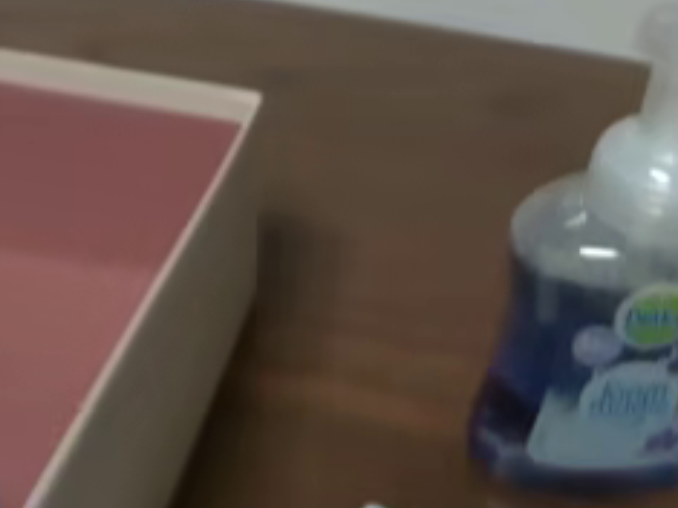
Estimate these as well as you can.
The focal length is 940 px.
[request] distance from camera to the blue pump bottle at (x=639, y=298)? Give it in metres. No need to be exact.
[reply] ~0.26 m.
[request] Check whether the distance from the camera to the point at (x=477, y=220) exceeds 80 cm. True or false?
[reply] False.
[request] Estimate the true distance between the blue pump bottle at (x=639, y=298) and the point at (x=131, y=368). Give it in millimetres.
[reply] ~136 mm.
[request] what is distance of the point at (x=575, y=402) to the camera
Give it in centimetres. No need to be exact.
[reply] ~29 cm.
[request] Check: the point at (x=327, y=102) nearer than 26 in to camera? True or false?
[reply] True.
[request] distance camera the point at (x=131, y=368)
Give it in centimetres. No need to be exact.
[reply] ~23 cm.
